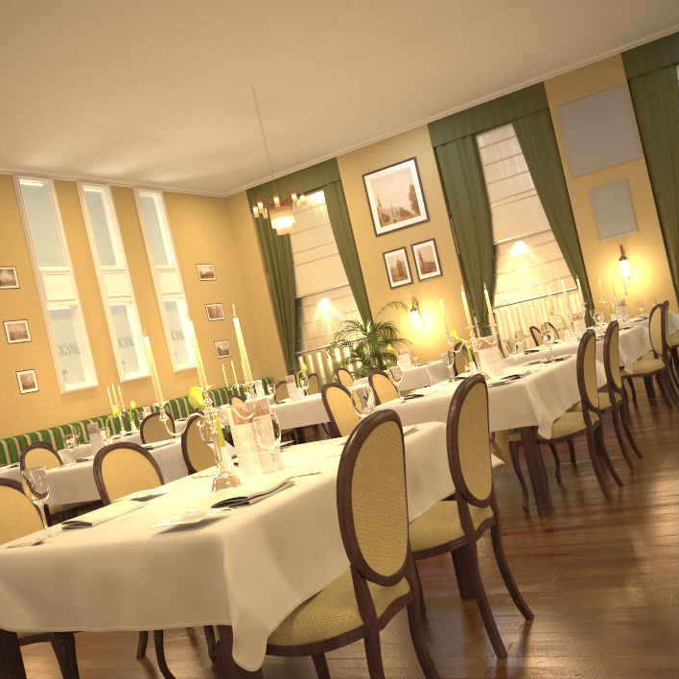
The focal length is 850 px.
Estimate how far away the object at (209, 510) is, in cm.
250.9
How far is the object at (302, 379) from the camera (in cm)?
909.4
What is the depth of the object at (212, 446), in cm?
358.3
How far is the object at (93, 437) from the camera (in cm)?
646.7
